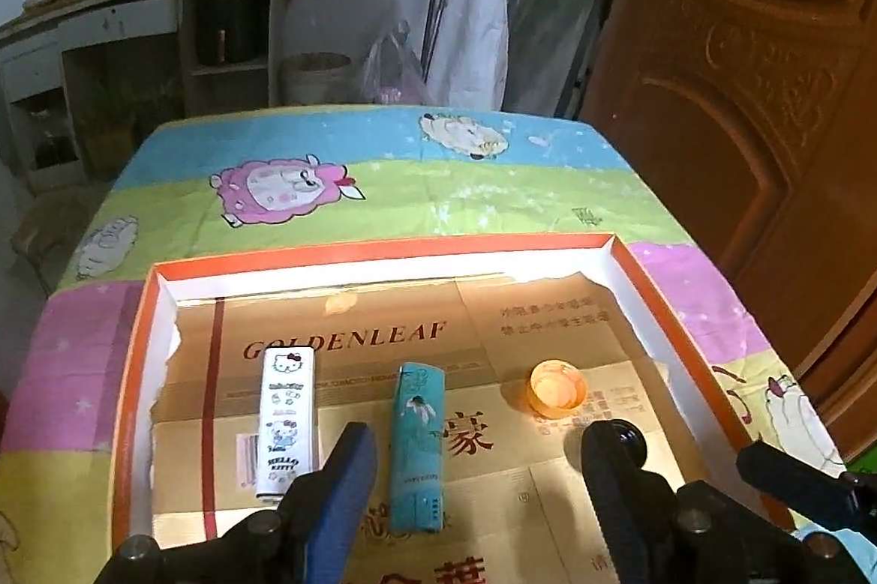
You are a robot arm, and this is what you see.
Is the width of the orange cap at (557, 387) above 0.056 meters? -> no
When you look at this picture and think about how far things are from the camera, which would you say is nearer, the white Hello Kitty lighter at (287, 421) or the orange cap at (557, 387)? -> the white Hello Kitty lighter
I'd like to know the width of the teal lighter at (417, 447). Answer in m. A rough figure will do. -> 0.02 meters
I'm trying to figure out if the wooden door at (826, 50) or the shallow orange-rimmed tray at (143, 312) is closer to the camera. Which? -> the shallow orange-rimmed tray
How far away from the viewer does the teal lighter at (417, 447) sit (m)? A rough figure will do. -> 0.19 meters
